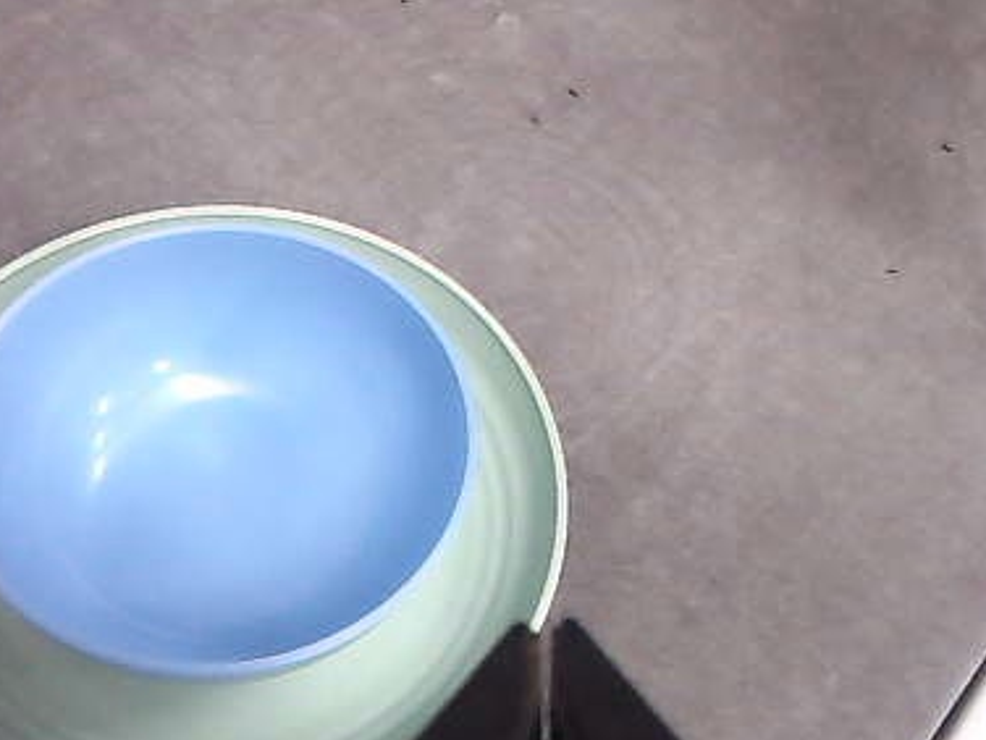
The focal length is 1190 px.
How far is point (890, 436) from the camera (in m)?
0.433
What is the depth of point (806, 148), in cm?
50.4
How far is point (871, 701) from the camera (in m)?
0.378
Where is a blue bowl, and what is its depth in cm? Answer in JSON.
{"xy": [208, 447], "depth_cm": 37.1}
